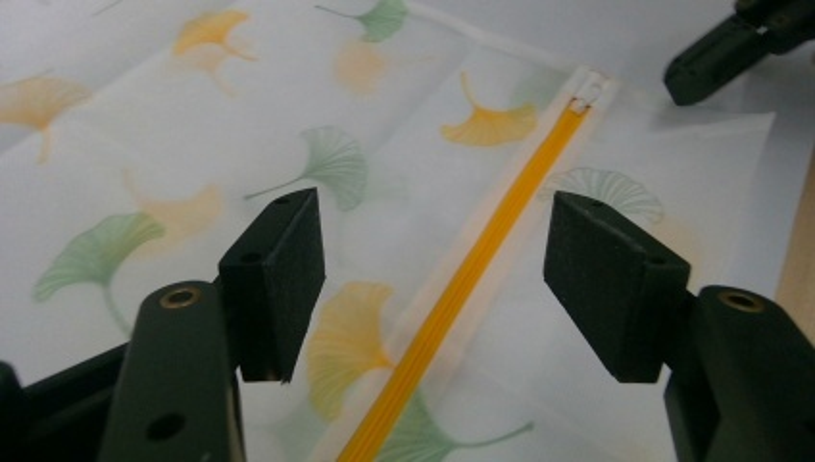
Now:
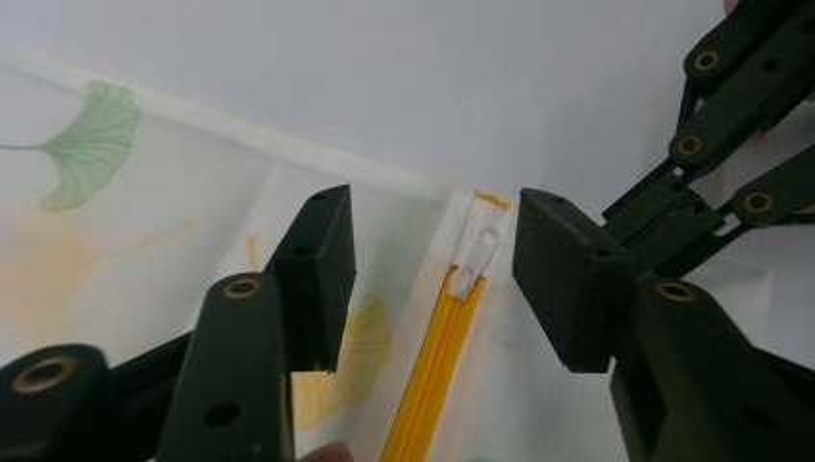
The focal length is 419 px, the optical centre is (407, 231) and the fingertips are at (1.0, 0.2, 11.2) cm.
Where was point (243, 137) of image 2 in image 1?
[460, 28]
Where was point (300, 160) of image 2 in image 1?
[491, 43]
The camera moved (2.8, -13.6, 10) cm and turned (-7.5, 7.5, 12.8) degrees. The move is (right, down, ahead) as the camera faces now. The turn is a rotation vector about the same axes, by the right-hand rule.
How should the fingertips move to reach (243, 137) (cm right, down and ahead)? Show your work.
In image 1: (460, 28)
Lens distortion: small
Without the rotation = (460, 28) rotated by (7.5, -7.5, -12.8) degrees = (351, -45)
Disparity in y = -45 - 137 = -182 px
Pixels from centre = -45 - 231 = -276 px
Depth = (focal length * move down - pixels from centre * move ahead) / disparity = (419 * (-13.6) - (-276) * 10) / (-182) = (-5698.4 - (-2760)) / (-182) = -2938.4 / (-182) = 16.1 cm
Right of the camera = (x - centre x) * depth / focal length = (243 - 407) * 16.1 / 419 = -6.3 cm
Down from the camera = (y - centre y) * depth / focal length = (137 - 231) * 16.1 / 419 = -3.6 cm
Offset = (right, down, depth) - fingertips = (-6.3, -3.6, 16.1) - (1.0, 0.2, 11.2) = (-7.3, -3.8, 4.9) cm
Would the fingertips close on that exact spot? no
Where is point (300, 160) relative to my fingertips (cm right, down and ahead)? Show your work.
In image 1: (491, 43)
Lens distortion: small
Without the rotation = (491, 43) rotated by (7.5, -7.5, -12.8) degrees = (387, -33)
Disparity in y = -33 - 160 = -193 px
Pixels from centre = -33 - 231 = -264 px
Depth = (focal length * move down - pixels from centre * move ahead) / disparity = (419 * (-13.6) - (-264) * 10) / (-193) = (-5698.4 - (-2640)) / (-193) = -3058.4 / (-193) = 15.8 cm
Right of the camera = (x - centre x) * depth / focal length = (300 - 407) * 15.8 / 419 = -4.0 cm
Down from the camera = (y - centre y) * depth / focal length = (160 - 231) * 15.8 / 419 = -2.7 cm
Offset = (right, down, depth) - fingertips = (-4.0, -2.7, 15.8) - (1.0, 0.2, 11.2) = (-5.0, -2.9, 4.6) cm
Would the fingertips close on that exact spot? no
